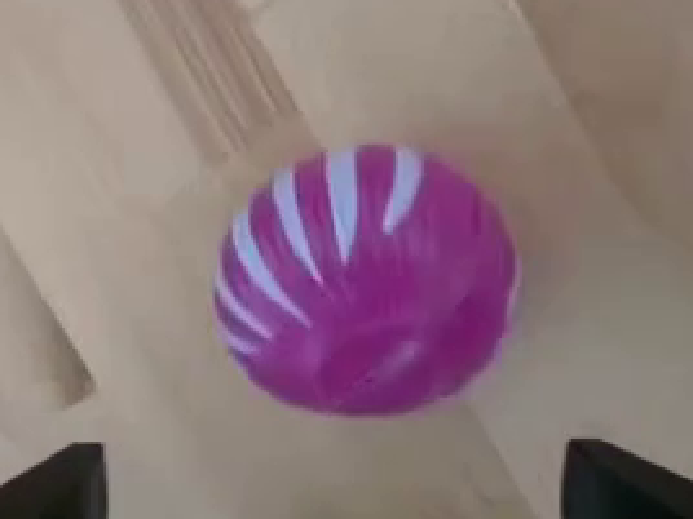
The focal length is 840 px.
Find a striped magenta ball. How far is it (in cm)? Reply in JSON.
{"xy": [360, 282], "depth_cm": 13.2}
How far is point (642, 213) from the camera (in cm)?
15.2
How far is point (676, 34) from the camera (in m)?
0.14
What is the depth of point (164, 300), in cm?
21.1
